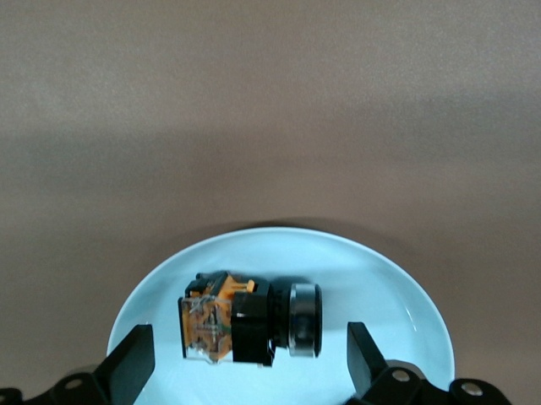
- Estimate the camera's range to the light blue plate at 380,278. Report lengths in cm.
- approximately 16.9 centimeters
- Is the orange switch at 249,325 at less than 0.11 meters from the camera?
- no
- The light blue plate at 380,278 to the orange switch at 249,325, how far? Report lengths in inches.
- approximately 2.8 inches
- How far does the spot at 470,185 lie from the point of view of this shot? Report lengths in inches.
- approximately 6.3 inches
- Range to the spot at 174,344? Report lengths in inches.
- approximately 7.3 inches
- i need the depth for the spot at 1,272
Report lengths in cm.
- approximately 17.9 centimeters
